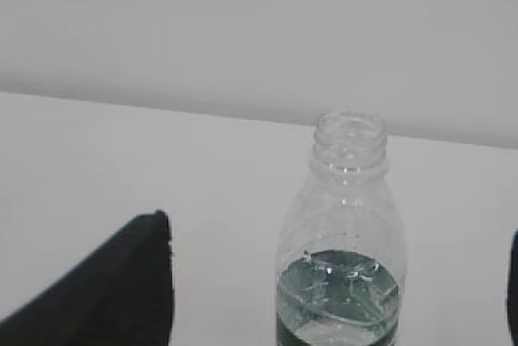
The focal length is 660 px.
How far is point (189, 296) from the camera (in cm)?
41.1
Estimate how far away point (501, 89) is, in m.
0.580
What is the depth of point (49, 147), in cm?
54.9
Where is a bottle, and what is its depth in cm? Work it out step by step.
Location: (342, 247)
Endpoints: (276, 277), (404, 279)
Apparent span = √((404 - 276)² + (279 - 277)²) = 128 px
Physical span ≈ 5.6 cm
Depth = focal length · physical span / apparent span = 660 · 5.6 / 128 = 28.9 cm
